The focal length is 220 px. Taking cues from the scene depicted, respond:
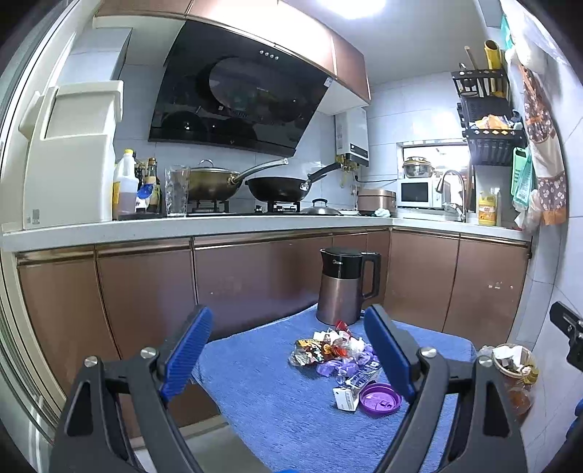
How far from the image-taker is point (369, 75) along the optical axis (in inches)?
61.58

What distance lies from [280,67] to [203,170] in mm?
671

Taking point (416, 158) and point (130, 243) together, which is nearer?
point (130, 243)

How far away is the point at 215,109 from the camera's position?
0.878 metres

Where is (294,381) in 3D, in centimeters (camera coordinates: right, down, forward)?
(1.4, 29.6, 42.0)

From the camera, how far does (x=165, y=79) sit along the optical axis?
63.5 centimetres

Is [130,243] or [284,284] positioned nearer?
[130,243]

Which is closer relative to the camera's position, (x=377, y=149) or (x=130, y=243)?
(x=130, y=243)

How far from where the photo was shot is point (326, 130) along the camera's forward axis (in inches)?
63.90

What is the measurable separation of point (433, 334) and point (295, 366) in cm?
44.5

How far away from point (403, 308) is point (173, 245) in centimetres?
130.7

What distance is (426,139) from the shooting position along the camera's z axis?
4.806 ft

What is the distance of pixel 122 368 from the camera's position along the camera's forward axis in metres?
0.060

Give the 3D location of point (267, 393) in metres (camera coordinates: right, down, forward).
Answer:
(-0.043, 0.300, 0.377)

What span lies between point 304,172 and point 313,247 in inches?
34.29

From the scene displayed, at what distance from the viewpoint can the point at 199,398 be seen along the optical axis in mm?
516

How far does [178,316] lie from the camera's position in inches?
20.60
